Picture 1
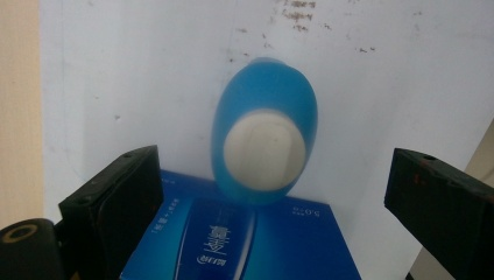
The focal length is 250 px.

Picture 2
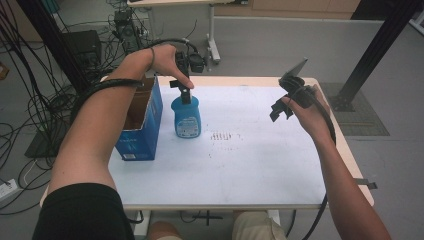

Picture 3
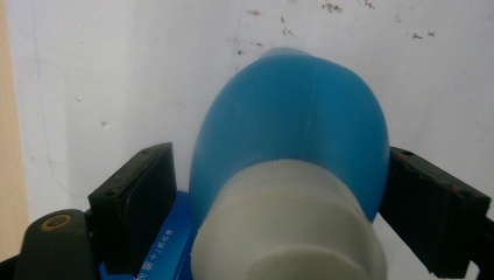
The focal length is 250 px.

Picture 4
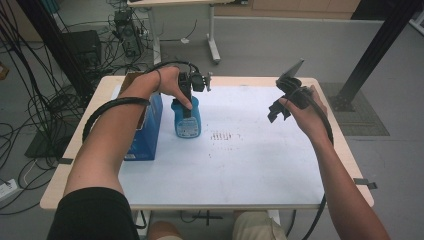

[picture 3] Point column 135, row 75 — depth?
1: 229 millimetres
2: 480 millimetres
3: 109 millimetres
1
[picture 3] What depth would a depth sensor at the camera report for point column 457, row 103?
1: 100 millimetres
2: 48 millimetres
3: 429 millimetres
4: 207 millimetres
4
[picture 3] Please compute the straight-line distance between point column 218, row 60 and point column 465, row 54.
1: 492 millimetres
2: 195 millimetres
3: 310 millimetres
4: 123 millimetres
2
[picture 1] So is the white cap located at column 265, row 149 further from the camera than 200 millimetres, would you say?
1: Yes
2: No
2
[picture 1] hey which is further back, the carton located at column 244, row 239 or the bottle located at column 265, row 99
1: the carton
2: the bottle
1
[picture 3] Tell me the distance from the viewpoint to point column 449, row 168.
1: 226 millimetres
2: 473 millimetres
1
